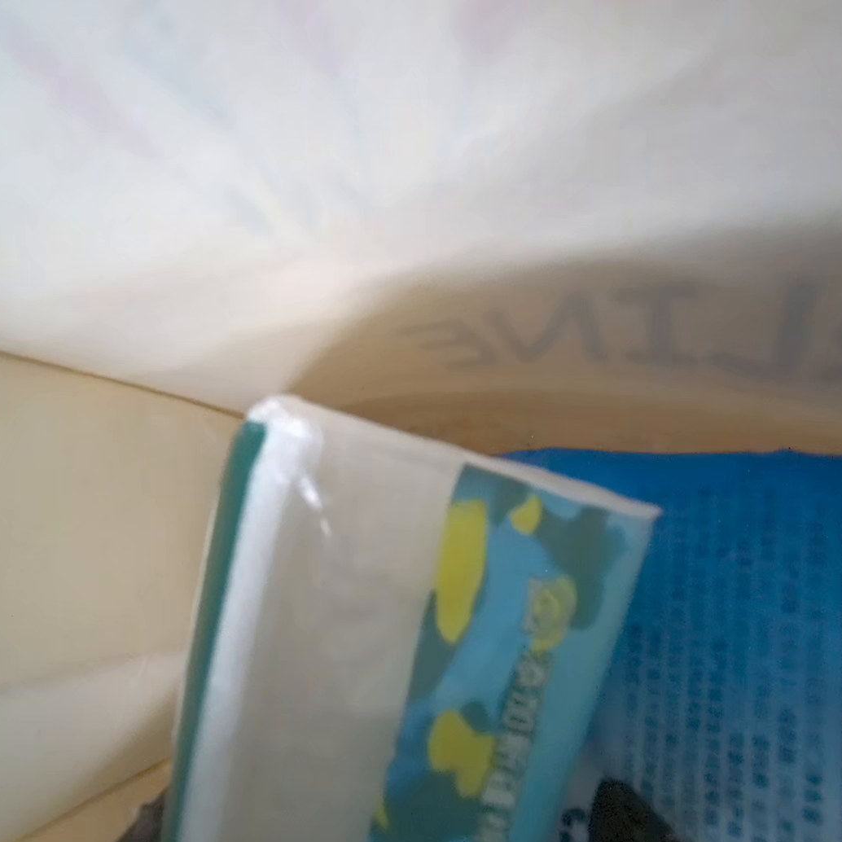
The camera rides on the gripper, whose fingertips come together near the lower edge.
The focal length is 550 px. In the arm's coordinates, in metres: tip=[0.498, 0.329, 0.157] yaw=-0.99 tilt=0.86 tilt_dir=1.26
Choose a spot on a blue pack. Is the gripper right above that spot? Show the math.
Blue pack: at (821, 714)
Where the gripper would land: (395, 805)
Error right in the image ~ 0.061 m
Error up in the image ~ 0.018 m
Image right, in the arm's axes = (cos(yaw), sin(yaw)) = (cos(-0.99), sin(-0.99)) = (0.549, -0.836)
Image up, in the arm's axes = (-sin(yaw), cos(yaw)) = (0.836, 0.549)
Move = error right * image right + error up * image up = 0.061 * (0.549, -0.836) + 0.018 * (0.836, 0.549) = (0.049, -0.041) m
Goal = tip + move = (0.498, 0.329) + (0.049, -0.041) = (0.547, 0.288) m
Length of the move = sqrt(0.049**2 + (-0.041)**2) = 0.064 m
Lined up (within 0.02 m)? 0.064 >= 0.02, so no
